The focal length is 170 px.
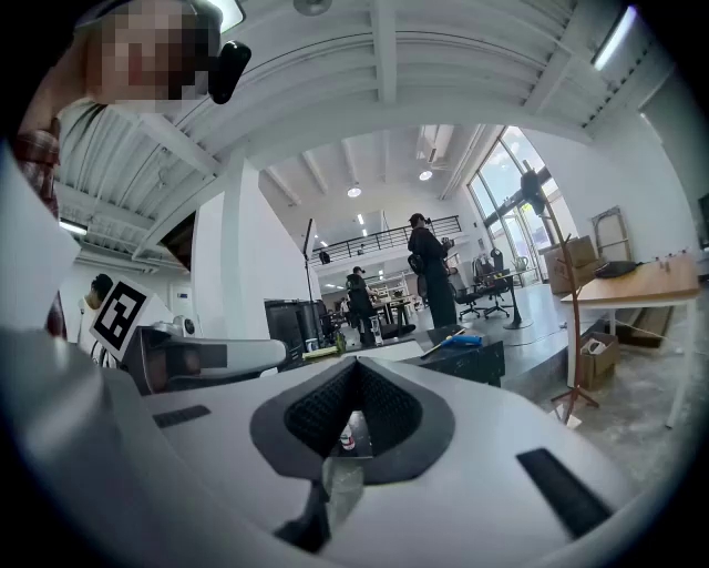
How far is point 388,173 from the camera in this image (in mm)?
5912

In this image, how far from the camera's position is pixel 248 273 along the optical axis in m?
1.171

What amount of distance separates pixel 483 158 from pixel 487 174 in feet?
1.801

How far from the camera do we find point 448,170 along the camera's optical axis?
501.4 cm

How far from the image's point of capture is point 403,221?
6621 millimetres

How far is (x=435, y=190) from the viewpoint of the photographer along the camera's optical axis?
20.725 feet

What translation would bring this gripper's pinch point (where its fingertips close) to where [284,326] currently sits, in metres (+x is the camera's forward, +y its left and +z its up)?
(1.605, 0.777, -0.467)

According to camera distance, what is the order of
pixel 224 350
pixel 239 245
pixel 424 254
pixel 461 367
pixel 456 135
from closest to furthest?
pixel 224 350 → pixel 461 367 → pixel 239 245 → pixel 424 254 → pixel 456 135

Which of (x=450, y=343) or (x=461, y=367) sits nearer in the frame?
(x=461, y=367)

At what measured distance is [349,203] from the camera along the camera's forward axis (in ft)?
22.422

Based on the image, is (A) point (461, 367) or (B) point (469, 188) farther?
(B) point (469, 188)

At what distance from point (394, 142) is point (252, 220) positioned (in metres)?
5.541

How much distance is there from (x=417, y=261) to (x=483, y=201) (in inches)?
202.40

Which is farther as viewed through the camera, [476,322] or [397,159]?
[397,159]

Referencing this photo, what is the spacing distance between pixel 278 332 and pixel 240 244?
958 mm

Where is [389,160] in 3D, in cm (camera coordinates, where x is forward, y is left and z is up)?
(528.7, -121.6, 431.6)

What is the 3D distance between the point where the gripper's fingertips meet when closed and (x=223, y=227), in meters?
1.594

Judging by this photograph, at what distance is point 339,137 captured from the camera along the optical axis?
1.290m

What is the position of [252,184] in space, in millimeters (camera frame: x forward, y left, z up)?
(1345, 1006, 915)

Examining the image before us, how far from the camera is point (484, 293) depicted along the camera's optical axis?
9.373 ft

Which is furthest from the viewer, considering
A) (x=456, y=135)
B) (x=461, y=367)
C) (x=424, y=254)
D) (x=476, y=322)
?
(x=456, y=135)

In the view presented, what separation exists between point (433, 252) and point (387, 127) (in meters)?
1.391

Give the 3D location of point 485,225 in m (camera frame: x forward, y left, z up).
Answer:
(4.911, -4.592, 1.886)

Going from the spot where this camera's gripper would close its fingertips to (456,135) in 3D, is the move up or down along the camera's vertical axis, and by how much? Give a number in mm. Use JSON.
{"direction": "up", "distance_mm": 4476}

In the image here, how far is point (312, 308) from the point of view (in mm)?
2689

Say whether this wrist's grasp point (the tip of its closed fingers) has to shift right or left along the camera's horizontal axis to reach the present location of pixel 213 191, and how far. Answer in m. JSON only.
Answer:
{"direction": "left", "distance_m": 1.620}

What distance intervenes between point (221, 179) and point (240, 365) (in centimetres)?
215.4
